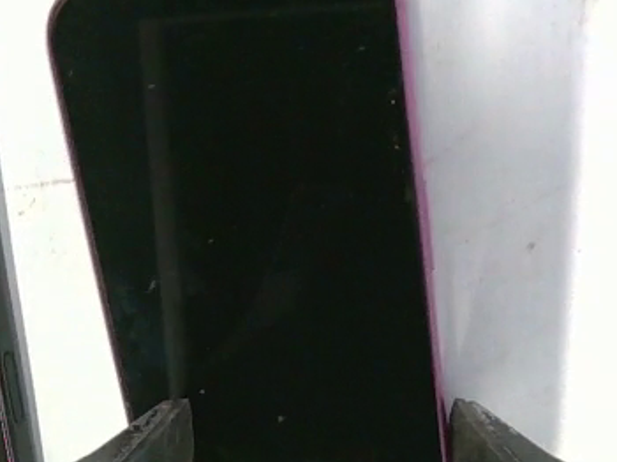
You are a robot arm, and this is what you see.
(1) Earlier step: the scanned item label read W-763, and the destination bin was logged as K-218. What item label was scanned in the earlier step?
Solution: W-763
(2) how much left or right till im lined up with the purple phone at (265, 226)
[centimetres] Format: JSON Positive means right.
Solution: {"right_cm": -1.1}
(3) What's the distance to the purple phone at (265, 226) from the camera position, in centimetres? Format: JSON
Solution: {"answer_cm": 14.0}
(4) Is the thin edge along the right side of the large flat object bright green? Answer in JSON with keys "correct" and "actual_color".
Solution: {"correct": false, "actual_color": "pink or purple"}
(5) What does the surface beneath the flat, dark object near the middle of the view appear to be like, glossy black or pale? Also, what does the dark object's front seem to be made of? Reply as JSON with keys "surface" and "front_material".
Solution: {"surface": "pale", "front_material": "glass or glossy plastic"}
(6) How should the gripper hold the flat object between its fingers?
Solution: Gently, by its side edges
